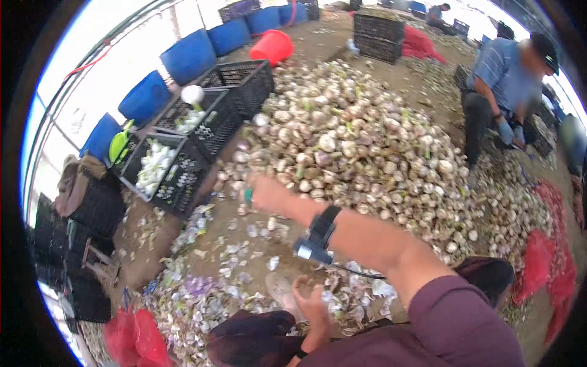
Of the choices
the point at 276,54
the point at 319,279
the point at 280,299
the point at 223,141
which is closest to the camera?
the point at 280,299

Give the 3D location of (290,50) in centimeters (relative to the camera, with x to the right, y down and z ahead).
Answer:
(-14.7, -99.4, 109.4)

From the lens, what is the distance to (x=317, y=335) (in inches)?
11.34

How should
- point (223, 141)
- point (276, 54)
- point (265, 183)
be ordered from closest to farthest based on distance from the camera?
1. point (265, 183)
2. point (223, 141)
3. point (276, 54)

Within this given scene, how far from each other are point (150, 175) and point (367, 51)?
1855 mm

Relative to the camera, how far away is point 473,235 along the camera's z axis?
0.67 meters

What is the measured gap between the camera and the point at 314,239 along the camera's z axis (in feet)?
0.94

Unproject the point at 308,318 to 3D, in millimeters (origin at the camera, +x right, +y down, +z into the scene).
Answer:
(-4, 263, 312)

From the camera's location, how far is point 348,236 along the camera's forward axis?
25.9 cm

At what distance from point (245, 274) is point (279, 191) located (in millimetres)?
549

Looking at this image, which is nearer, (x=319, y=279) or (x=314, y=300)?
(x=314, y=300)

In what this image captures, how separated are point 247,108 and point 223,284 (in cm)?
86.0

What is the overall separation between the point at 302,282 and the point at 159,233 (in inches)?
29.58

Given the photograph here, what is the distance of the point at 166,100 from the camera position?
124.5cm

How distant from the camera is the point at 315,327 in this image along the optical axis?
0.966 ft

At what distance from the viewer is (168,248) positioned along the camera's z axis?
70.8 centimetres

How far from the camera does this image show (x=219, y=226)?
31.83 inches

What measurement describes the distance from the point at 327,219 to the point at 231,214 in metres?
0.70

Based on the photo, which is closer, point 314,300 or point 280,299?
point 314,300

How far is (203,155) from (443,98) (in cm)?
175.3

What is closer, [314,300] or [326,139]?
[314,300]

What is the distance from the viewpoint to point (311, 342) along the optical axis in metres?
0.28

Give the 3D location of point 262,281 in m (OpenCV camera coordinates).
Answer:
(-0.189, 0.371, 0.661)
